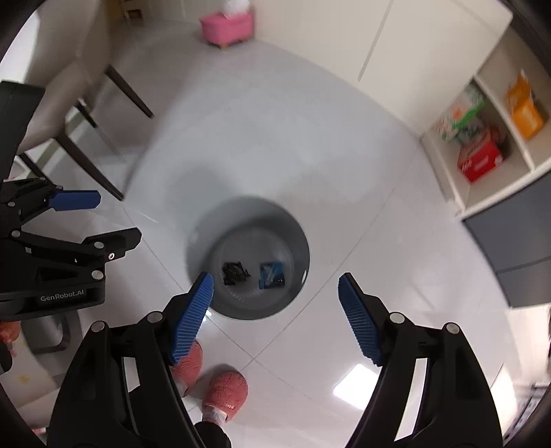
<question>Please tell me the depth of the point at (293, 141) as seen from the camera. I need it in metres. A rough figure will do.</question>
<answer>0.75</answer>
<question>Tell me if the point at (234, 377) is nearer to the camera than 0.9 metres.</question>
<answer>Yes.</answer>
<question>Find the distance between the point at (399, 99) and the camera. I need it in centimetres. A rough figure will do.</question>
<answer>78</answer>
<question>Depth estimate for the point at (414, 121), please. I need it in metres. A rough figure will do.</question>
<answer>0.80</answer>
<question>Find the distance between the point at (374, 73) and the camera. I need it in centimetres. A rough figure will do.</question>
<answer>76</answer>
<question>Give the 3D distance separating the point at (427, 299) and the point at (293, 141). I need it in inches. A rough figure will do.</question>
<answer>31</answer>
